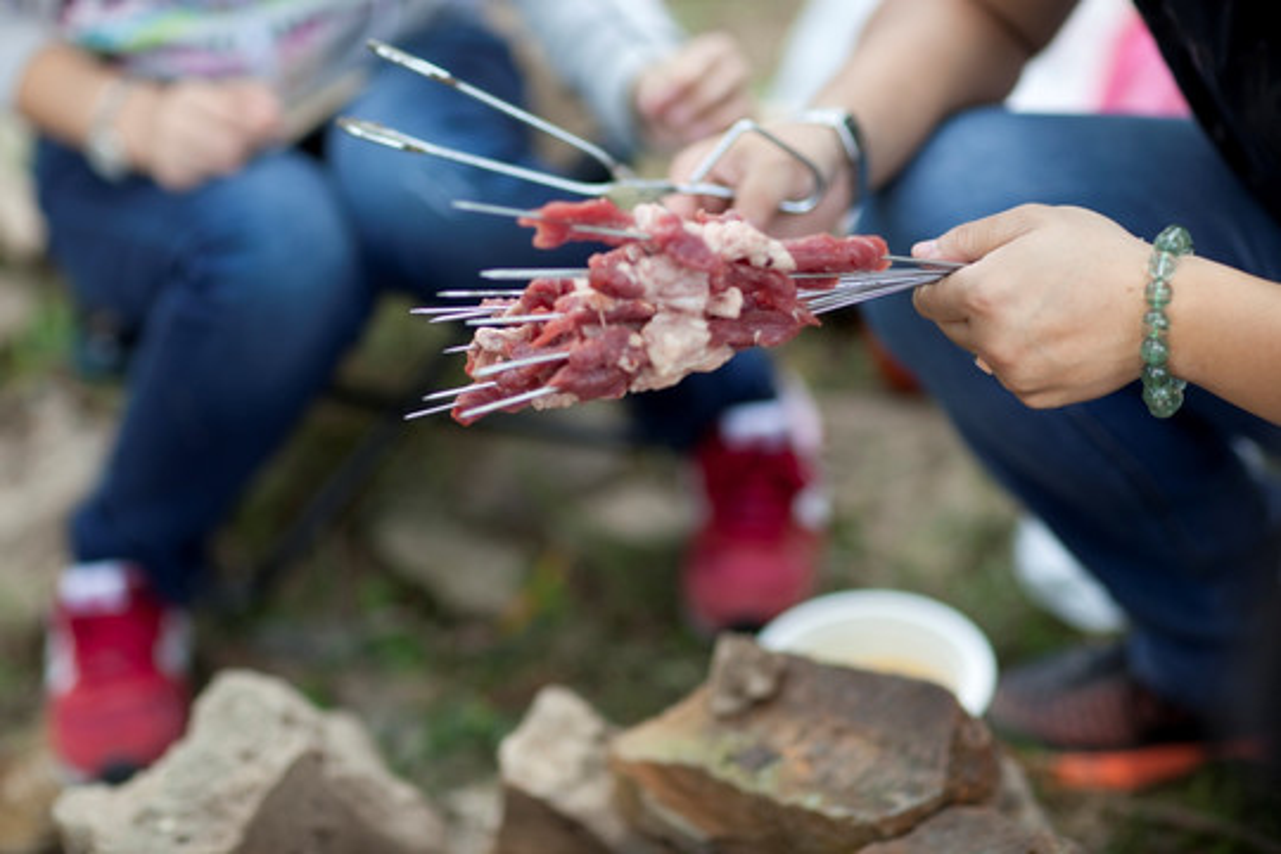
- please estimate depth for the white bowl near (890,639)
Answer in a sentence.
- The white bowl near (890,639) sits 1.20 metres from the camera.
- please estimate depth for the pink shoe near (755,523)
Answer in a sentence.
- The pink shoe near (755,523) sits 1.35 metres from the camera.
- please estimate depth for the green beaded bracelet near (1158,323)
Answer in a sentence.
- The green beaded bracelet near (1158,323) sits 0.89 metres from the camera.
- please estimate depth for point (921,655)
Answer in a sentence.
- Point (921,655) sits 1.19 metres from the camera.
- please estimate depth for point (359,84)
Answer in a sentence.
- Point (359,84) sits 1.32 metres from the camera.
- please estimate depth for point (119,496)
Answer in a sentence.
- Point (119,496) sits 1.28 metres from the camera.
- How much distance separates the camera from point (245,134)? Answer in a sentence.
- The distance between the lens and point (245,134) is 1.23 metres.
